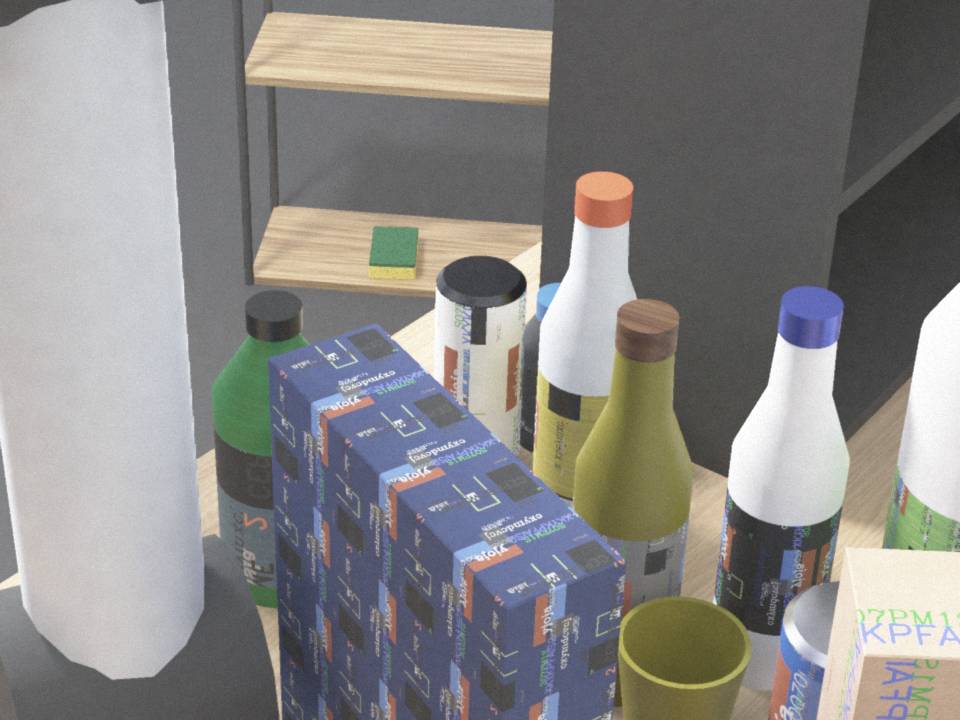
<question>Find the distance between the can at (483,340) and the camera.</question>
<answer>Approximately 1186 millimetres</answer>
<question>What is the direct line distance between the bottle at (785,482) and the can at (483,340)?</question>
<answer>Approximately 230 millimetres</answer>
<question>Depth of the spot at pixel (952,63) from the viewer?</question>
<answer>Approximately 1265 millimetres</answer>
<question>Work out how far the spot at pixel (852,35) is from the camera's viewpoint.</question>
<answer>Approximately 1062 millimetres</answer>
